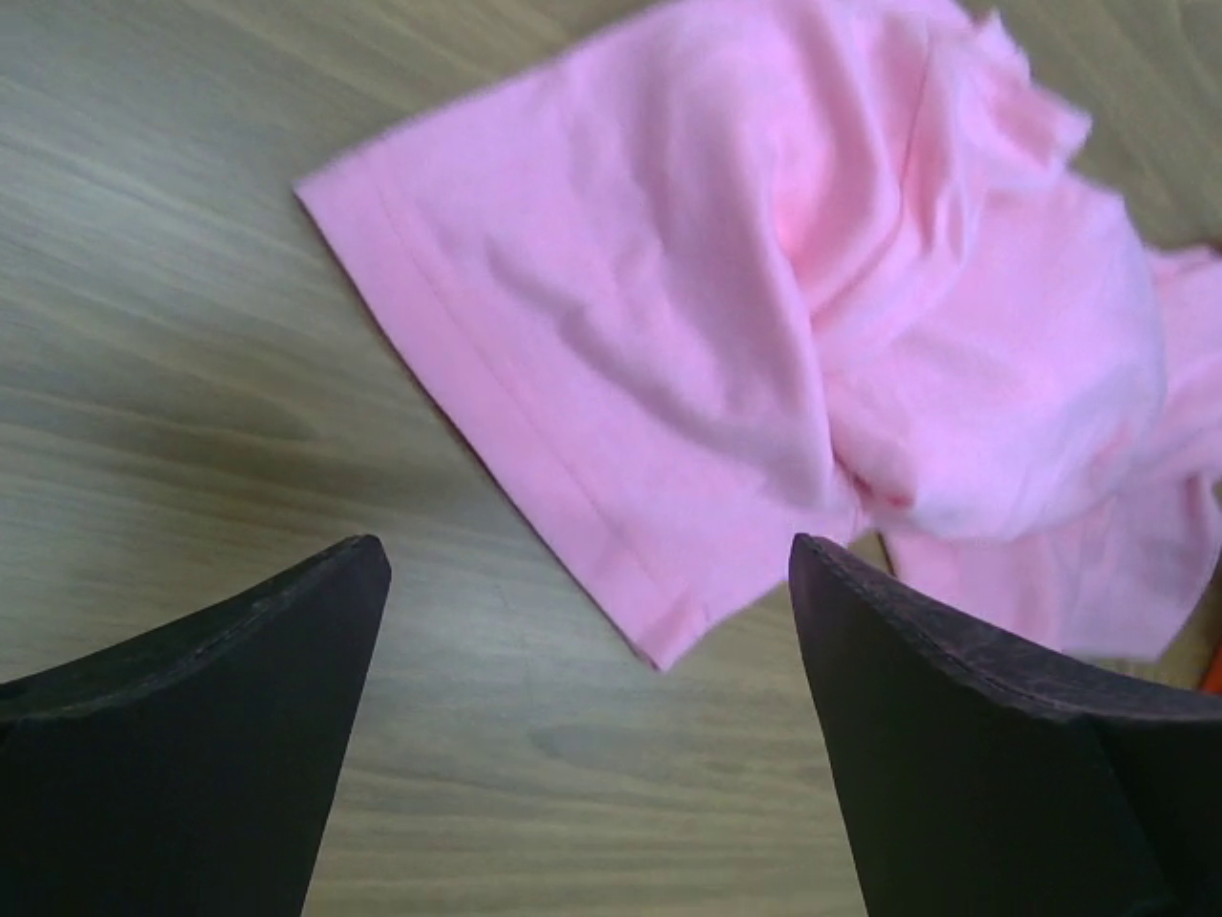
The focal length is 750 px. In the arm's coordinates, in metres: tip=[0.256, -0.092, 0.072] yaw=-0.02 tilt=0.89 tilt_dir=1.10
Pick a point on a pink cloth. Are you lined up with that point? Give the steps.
Pink cloth: pixel (757, 272)
Where the gripper would land if lowered vertically: (487, 507)
Offset right in the picture ≈ 0.067 m
Offset up in the picture ≈ 0.062 m
Picture right, in the arm's axes = (cos(yaw), sin(yaw)) = (cos(-0.02), sin(-0.02)) = (1.000, -0.020)
Picture up, in the arm's axes = (-sin(yaw), cos(yaw)) = (0.020, 1.000)
Move = offset right * picture right + offset up * picture up = 0.067 * (1.000, -0.020) + 0.062 * (0.020, 1.000) = (0.068, 0.061) m
Goal = tip + move = (0.256, -0.092) + (0.068, 0.061) = (0.324, -0.031) m
Distance to move = sqrt(0.068^2 + 0.061^2) = 0.091 m
Lined up (within 0.02 m)? 0.091 >= 0.02, so no
